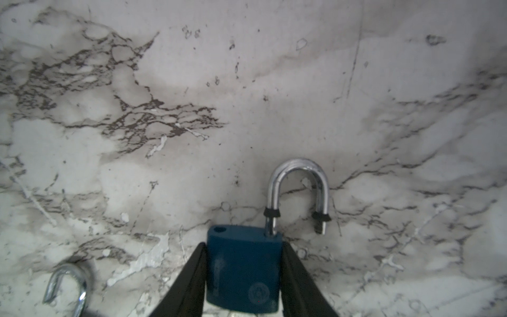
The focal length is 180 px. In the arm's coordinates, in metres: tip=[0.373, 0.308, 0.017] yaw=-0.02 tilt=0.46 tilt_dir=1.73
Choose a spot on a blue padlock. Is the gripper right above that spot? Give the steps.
Blue padlock: pixel (244, 269)
Where the gripper would land: (244, 253)
Error right in the image ≈ 0.001 m
Error up in the image ≈ -0.001 m
Image right, in the arm's axes = (cos(yaw), sin(yaw)) = (cos(-0.02), sin(-0.02)) = (1.000, -0.020)
Image up, in the arm's axes = (-sin(yaw), cos(yaw)) = (0.020, 1.000)
Move = error right × image right + error up × image up = 0.001 × (1.000, -0.020) + (-0.001) × (0.020, 1.000) = (0.001, -0.001) m
Target = tip + move = (0.373, 0.308) + (0.001, -0.001) = (0.374, 0.307) m
Length of the move = √(0.001² + (-0.001)²) = 0.001 m
Lined up (within 0.02 m)? 0.001 < 0.02, so yes
